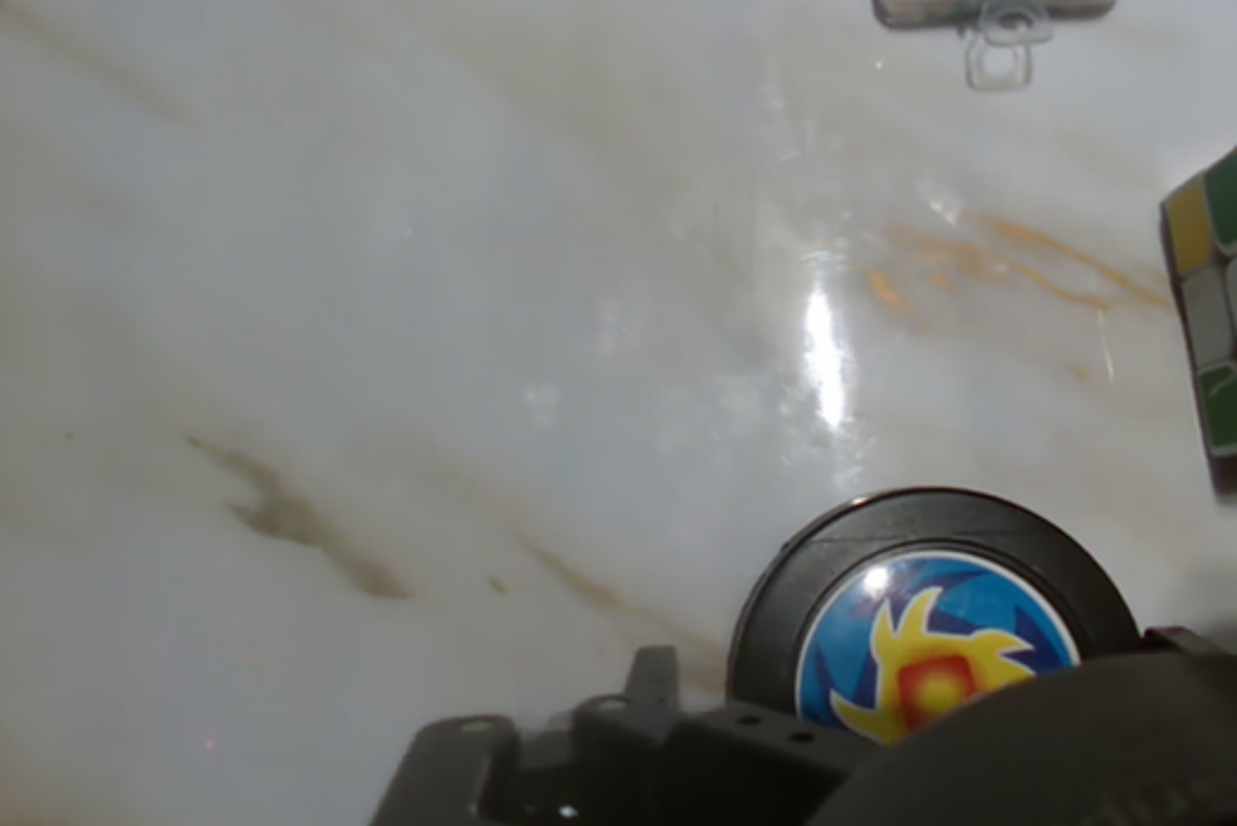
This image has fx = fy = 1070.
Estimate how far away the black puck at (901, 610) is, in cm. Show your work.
Real span: about 6.4 cm
Edge pixels: (729, 677), (1076, 544)
Span in the image = sqrt((1076 - 729)^2 + (677 - 544)^2) = 372 px
Depth = focal length * real span / span in the image = 1070 * 6.4 / 372 = 18.4 cm
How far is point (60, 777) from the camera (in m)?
0.216
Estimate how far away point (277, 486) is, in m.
0.223
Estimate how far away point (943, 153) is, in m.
0.229
